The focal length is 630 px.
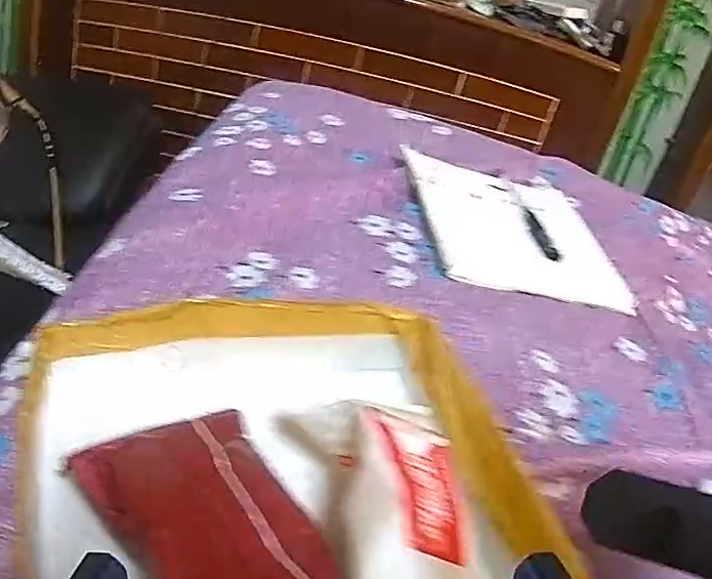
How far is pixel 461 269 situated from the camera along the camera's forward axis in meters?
0.452

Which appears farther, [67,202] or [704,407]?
[67,202]

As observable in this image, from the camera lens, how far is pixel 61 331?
25.0 cm

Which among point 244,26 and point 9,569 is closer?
point 9,569

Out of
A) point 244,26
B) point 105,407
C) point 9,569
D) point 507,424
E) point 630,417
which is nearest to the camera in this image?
point 9,569

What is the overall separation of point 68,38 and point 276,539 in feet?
4.246

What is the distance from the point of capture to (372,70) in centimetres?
115.9

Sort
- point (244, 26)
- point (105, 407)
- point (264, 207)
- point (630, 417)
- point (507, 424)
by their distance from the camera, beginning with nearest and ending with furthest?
point (105, 407), point (507, 424), point (630, 417), point (264, 207), point (244, 26)

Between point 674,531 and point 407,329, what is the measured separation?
196 millimetres

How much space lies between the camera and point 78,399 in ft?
0.847

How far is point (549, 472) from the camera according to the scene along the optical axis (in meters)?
0.295

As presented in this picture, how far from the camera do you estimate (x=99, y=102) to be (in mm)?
1102

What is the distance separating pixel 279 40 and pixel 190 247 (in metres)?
0.873

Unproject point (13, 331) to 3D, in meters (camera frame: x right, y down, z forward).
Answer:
(-0.454, 0.043, 0.751)

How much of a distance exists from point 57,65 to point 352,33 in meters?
0.637

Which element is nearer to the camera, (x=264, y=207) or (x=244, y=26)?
(x=264, y=207)

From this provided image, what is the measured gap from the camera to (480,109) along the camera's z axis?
1.207 meters

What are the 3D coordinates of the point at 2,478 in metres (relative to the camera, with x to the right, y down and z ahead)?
(-0.145, 0.073, 0.221)

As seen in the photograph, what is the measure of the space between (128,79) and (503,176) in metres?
0.906

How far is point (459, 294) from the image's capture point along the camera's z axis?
429 millimetres

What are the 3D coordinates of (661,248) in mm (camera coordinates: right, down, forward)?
(322, -53, 613)

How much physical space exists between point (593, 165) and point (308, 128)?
901 millimetres

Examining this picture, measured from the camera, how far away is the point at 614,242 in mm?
582
